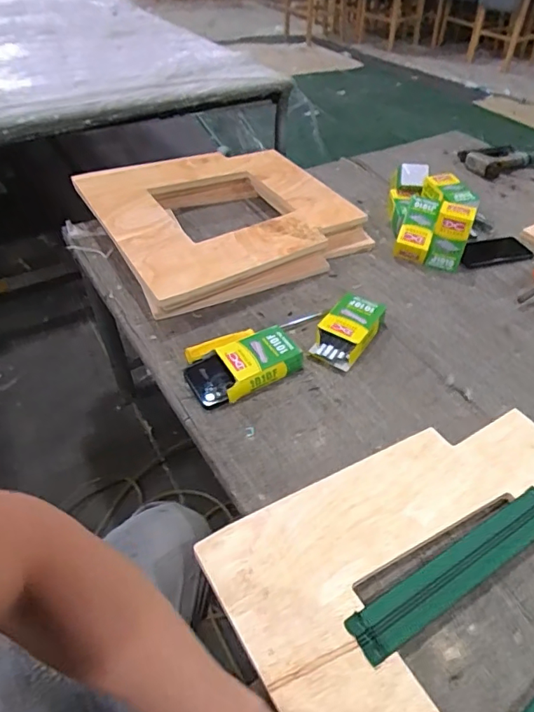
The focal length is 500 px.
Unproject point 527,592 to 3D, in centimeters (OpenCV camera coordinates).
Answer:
(28.0, 25.4, 53.4)

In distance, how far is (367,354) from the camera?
79.1cm

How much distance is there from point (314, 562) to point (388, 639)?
10.2cm

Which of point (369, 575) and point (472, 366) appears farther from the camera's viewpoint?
point (472, 366)

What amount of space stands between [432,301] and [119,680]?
2.426ft

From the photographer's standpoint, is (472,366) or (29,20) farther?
(29,20)

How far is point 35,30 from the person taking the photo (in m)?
1.74

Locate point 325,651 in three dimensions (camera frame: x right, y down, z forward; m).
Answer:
(0.056, 0.280, 0.482)

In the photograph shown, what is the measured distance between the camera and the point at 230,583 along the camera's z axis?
526 mm

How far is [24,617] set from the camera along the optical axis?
1.218ft

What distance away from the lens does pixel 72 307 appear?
1682 mm

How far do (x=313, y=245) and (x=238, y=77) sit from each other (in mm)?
978

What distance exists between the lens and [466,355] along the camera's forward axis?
0.79 m

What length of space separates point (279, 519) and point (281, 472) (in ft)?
0.24

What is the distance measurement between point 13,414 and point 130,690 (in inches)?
44.47

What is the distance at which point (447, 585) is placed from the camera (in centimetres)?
52.2

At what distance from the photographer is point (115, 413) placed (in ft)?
4.49

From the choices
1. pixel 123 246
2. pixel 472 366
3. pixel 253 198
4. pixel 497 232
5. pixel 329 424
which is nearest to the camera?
pixel 329 424

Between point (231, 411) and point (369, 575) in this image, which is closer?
point (369, 575)

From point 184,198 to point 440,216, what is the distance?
0.56 m

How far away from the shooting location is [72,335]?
1637 mm

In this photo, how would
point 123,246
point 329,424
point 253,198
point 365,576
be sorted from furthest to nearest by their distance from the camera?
point 253,198
point 123,246
point 329,424
point 365,576

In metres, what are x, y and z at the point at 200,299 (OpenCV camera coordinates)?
(-0.110, -0.095, 0.839)
